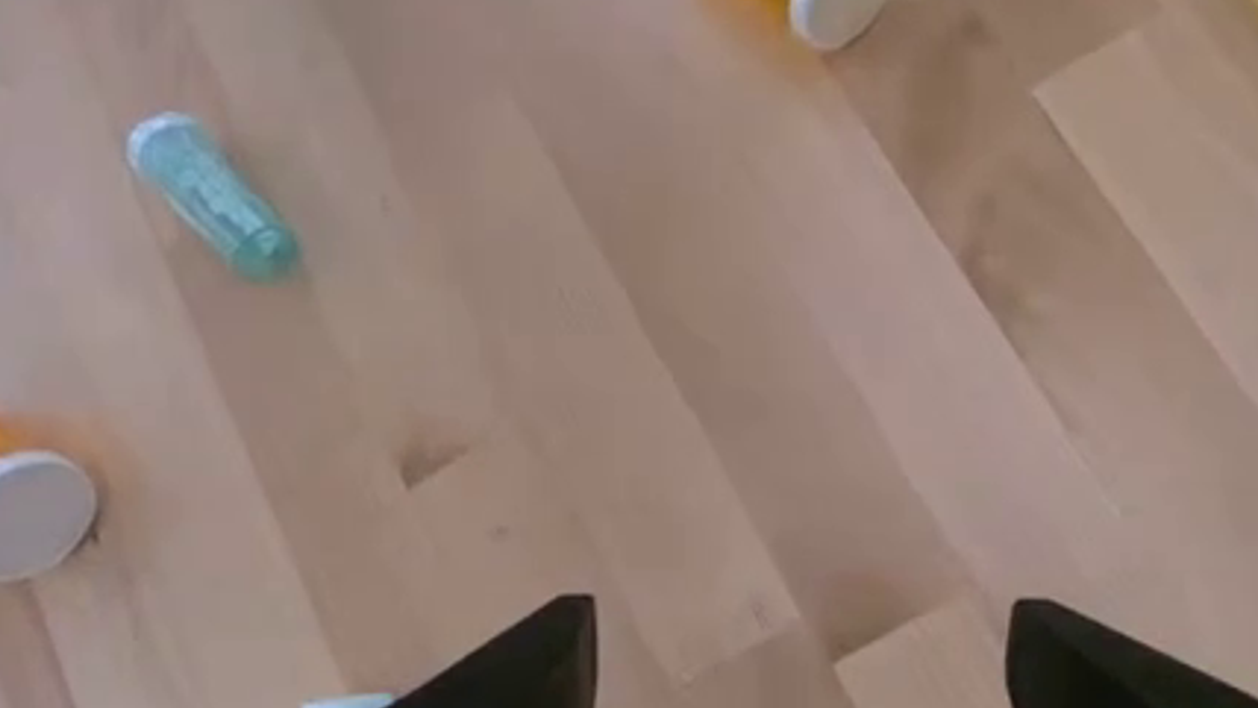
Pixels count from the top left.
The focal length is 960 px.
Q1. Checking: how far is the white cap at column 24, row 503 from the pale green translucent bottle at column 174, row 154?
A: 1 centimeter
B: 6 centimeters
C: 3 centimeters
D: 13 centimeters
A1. D

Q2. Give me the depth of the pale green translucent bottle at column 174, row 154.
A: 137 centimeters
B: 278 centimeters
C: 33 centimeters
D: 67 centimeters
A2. C

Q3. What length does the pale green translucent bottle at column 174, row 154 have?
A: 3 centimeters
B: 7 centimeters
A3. B

